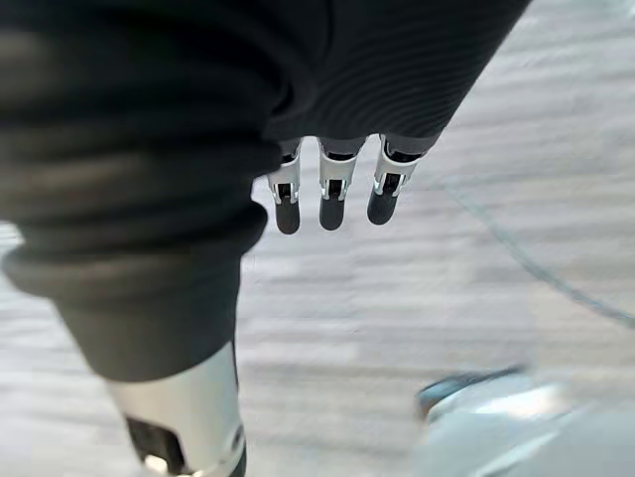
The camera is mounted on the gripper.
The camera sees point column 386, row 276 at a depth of 55.8 cm.
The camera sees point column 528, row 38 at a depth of 59.4 cm.
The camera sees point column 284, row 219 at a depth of 18.3 cm.
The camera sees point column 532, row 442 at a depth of 43.6 cm.
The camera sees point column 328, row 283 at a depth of 58.4 cm.
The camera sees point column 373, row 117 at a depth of 8.4 cm.
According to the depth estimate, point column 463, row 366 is 49.0 cm from the camera.
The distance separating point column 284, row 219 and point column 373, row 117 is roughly 10.6 cm.
